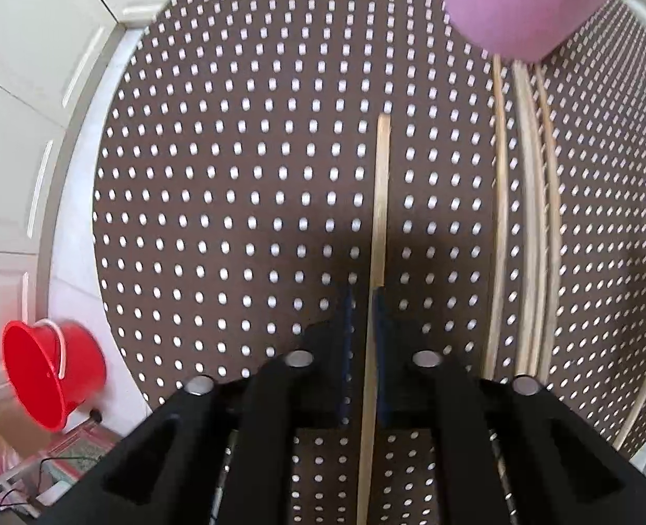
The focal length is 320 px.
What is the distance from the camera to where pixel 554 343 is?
14.3 centimetres

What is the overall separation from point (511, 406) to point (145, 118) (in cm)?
19.6

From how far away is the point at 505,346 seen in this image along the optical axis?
143 mm

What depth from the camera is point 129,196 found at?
14.5 cm

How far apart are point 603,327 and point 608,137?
131 millimetres

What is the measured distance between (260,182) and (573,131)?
0.618ft

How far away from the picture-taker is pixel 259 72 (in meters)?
0.14

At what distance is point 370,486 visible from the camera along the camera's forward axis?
14.5 centimetres

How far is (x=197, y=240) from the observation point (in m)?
0.14

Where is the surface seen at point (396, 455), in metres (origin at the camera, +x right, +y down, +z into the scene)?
(0.034, 0.104, 0.145)

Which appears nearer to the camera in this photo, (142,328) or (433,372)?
(433,372)

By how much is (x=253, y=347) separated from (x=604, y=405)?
0.775 feet

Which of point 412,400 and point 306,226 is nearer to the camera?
point 412,400

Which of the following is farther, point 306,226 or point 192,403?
point 306,226

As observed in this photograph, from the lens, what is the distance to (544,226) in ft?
0.46

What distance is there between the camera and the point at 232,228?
0.470 feet

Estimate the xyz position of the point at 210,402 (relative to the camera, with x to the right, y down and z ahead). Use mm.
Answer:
(-27, 34, 69)

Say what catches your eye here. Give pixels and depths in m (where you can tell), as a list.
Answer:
- wooden chopstick (378,197): 0.143 m
- brown dotted round table (230,156): 0.143 m
- red bucket (49,373)
